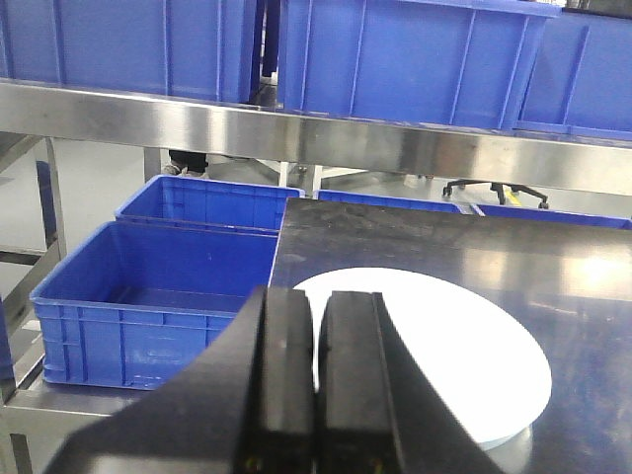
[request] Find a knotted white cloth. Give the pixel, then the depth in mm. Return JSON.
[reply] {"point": null, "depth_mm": null}
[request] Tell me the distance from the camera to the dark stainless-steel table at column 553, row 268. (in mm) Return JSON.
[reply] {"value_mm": 520}
